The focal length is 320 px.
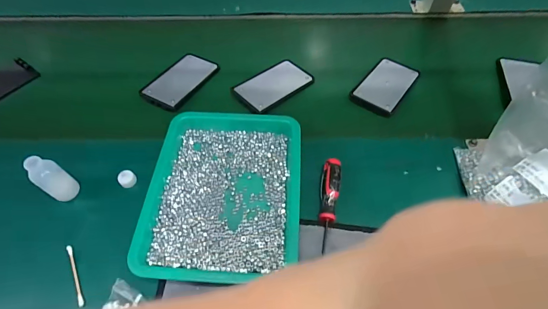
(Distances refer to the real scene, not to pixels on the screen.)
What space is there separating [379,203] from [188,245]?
10.00 inches

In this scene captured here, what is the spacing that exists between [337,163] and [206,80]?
26.3cm

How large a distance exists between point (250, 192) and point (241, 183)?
1.8cm

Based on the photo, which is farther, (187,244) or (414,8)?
(414,8)

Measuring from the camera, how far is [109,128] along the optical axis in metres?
0.721

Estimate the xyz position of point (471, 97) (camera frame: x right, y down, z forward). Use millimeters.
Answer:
(305, -87, 492)

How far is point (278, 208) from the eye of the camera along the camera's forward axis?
378 mm

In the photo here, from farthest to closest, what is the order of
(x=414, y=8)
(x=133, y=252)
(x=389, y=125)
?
(x=414, y=8) → (x=389, y=125) → (x=133, y=252)

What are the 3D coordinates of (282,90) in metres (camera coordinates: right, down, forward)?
(0.012, -0.100, 0.496)

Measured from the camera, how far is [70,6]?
3.460ft

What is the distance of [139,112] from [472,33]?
705 mm

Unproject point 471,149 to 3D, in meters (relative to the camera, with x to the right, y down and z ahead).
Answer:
(0.262, -0.007, 0.423)

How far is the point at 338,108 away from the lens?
0.490m

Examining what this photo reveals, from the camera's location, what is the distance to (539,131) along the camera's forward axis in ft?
1.118

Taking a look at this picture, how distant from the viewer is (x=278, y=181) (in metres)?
0.400

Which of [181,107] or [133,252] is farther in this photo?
[181,107]

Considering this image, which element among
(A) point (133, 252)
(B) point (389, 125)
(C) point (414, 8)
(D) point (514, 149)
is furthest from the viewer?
(C) point (414, 8)

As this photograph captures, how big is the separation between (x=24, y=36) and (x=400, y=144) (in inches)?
27.56

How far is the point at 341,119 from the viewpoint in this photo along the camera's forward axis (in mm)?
487

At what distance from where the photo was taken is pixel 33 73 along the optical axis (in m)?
0.532

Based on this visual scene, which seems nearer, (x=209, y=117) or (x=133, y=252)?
(x=133, y=252)

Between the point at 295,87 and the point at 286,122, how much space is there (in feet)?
0.316

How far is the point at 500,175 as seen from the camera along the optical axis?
14.93 inches
